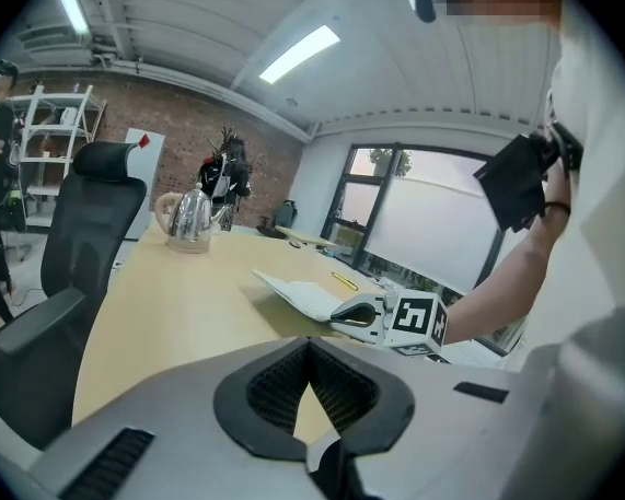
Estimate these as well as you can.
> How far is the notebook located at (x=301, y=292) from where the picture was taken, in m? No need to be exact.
0.50
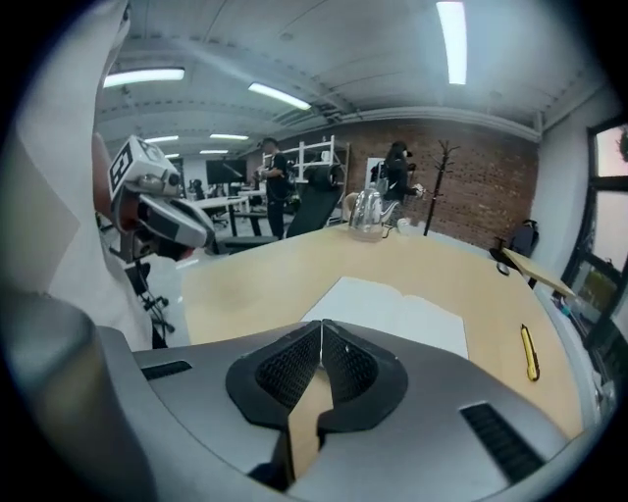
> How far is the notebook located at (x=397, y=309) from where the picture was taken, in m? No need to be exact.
0.27
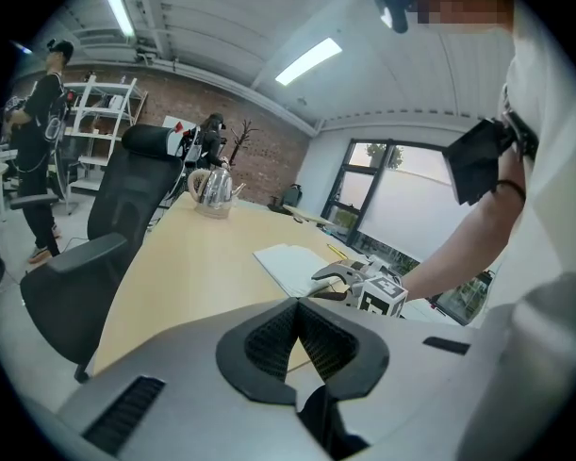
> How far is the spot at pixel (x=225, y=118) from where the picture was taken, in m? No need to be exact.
2.47
